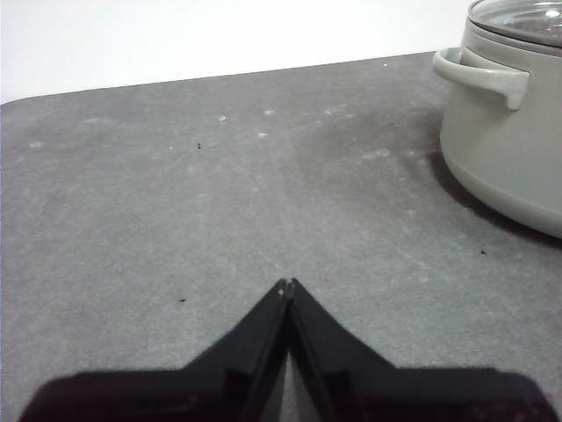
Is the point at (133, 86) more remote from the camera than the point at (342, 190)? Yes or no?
Yes
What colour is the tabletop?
The tabletop is grey.
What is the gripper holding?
The gripper isn't holding anything.
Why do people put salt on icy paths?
Salt lowers the freezing point of water, which helps the ice melt.
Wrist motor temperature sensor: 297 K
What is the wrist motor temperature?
297 K
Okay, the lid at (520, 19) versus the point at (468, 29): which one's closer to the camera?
The point at (468, 29) is closest.
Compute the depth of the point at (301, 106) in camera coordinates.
The point at (301, 106) sits about 56.1 cm away.
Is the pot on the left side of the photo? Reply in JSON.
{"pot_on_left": false, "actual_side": "right"}
